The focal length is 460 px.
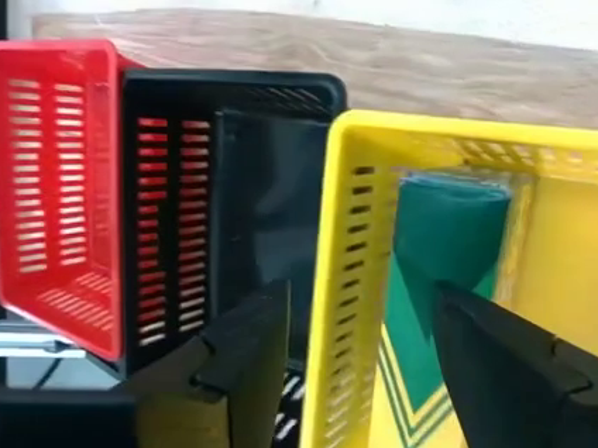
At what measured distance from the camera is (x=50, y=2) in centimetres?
31.0

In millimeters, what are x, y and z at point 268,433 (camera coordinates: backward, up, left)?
(-86, -39, 6)

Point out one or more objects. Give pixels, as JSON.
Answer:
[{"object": "green-and-yellow printed crayon box", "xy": [436, 275]}]

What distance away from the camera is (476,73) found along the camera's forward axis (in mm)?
175

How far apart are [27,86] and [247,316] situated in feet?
0.811

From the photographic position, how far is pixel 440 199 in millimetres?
111

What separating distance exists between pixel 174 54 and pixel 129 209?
97 mm

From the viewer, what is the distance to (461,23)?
0.174 metres

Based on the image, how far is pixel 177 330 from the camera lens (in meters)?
0.251

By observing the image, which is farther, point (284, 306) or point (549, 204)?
point (549, 204)

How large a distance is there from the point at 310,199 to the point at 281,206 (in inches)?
0.70

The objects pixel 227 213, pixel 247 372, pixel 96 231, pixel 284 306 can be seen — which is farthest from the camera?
pixel 96 231

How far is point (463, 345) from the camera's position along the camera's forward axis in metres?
0.085

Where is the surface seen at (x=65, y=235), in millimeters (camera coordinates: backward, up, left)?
(-292, -7, 146)

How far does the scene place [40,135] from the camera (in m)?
0.273

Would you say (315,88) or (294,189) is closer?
(315,88)

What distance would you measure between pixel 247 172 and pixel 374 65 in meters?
0.084

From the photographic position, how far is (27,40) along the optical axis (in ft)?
1.085
